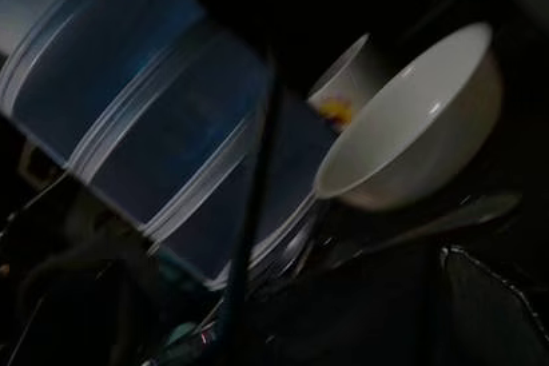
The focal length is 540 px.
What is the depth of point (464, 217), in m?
0.310
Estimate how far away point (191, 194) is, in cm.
55.7
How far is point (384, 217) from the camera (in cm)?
39.7
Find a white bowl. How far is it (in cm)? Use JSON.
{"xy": [445, 107], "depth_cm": 30.8}
